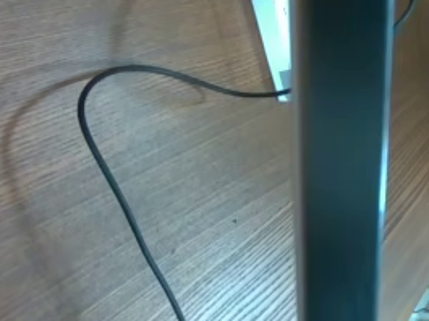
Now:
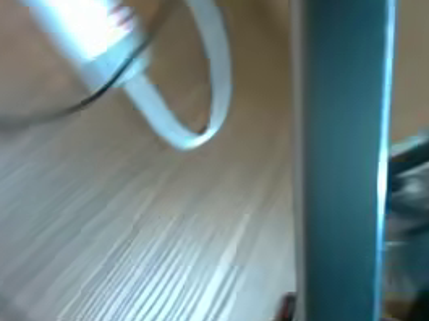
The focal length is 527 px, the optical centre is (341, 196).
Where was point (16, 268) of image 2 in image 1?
[168, 233]
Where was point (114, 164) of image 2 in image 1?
[269, 170]
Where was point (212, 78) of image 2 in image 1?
hidden
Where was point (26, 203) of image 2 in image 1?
[195, 180]
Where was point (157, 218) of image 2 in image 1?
[285, 230]
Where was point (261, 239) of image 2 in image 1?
hidden
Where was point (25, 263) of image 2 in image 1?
[175, 231]
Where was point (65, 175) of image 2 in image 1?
[230, 167]
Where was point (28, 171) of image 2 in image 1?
[206, 152]
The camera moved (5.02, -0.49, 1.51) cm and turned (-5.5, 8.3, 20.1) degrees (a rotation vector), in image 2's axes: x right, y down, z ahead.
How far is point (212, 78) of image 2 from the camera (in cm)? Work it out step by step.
Same point in image 1: hidden, so can't triangulate
Depth by eye ≈ 60.9 cm
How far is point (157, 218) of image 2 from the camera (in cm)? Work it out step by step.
Same point in image 1: (285, 230)
Lens distortion: small
Corrected for the turn = (285, 230) rotated by (5.5, -8.3, -20.1) degrees = (215, 212)
Disparity in x = 215 - 157 = 58 px
Pixels from centre = 215 - 341 = -126 px
Depth = (focal length × move right - pixels from centre × move ahead) / disparity = (527 × 5.02 - (-126) × 1.51) / 58 = (2645.54 - (-190.26)) / 58 = 2835.8 / 58 = 48.9 cm
